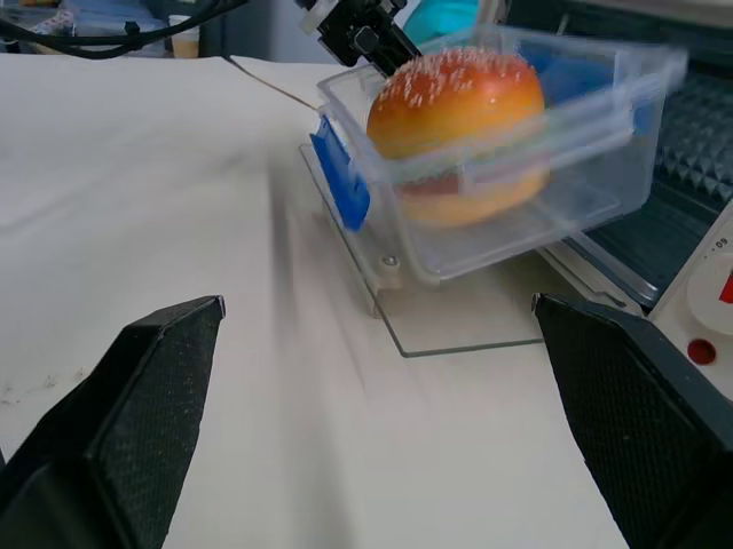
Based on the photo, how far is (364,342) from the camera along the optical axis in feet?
0.807

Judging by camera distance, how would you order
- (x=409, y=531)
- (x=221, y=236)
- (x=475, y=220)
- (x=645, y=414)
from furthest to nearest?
1. (x=221, y=236)
2. (x=475, y=220)
3. (x=409, y=531)
4. (x=645, y=414)

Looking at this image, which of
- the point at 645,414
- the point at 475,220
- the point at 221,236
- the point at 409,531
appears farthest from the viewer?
the point at 221,236

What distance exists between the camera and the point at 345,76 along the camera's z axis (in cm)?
33.6

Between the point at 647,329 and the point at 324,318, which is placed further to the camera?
the point at 324,318

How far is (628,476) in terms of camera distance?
2.72 inches

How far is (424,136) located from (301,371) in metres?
0.129

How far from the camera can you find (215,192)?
367 mm

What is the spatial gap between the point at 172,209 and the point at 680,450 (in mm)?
338

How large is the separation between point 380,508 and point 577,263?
197 mm

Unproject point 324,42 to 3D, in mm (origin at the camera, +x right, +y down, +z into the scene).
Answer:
(-24, -154, 302)

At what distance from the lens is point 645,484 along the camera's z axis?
65 millimetres

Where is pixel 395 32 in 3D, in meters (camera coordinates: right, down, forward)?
(0.023, -0.157, 0.295)

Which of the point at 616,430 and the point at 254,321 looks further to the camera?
the point at 254,321

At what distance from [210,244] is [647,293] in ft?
0.889

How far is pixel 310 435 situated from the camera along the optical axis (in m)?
0.195

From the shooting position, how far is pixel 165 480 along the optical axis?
2.79 inches

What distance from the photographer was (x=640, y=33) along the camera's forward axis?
10.42 inches

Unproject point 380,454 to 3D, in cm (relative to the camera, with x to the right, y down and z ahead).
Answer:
(0.9, 7.7, 19.2)

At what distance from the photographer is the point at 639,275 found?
0.266 m

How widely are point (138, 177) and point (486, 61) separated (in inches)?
11.30
